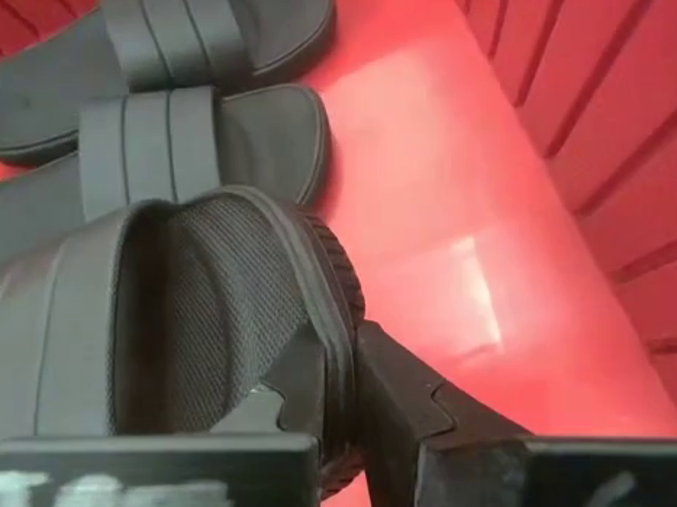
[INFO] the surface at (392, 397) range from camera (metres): 0.071
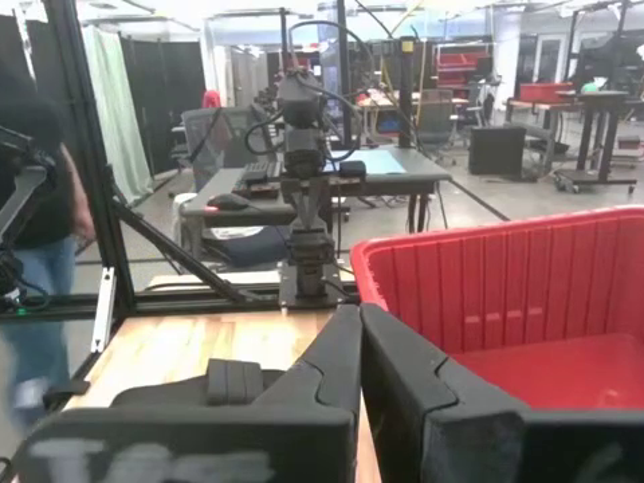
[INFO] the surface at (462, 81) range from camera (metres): 5.201
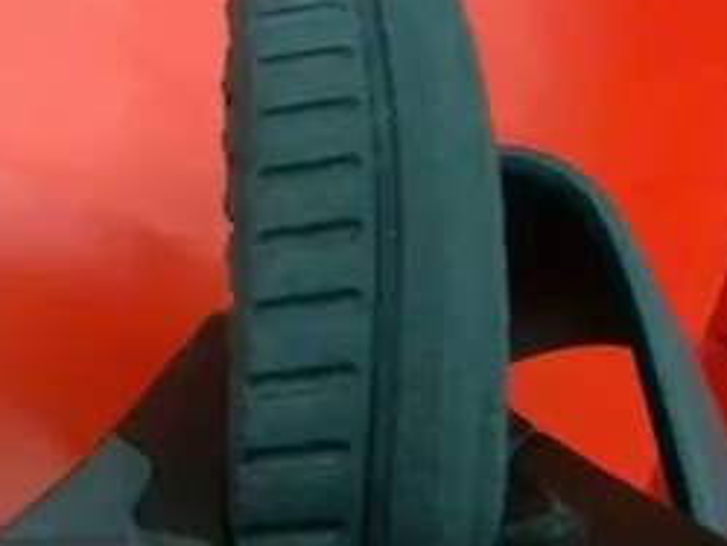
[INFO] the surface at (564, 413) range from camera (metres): 0.318
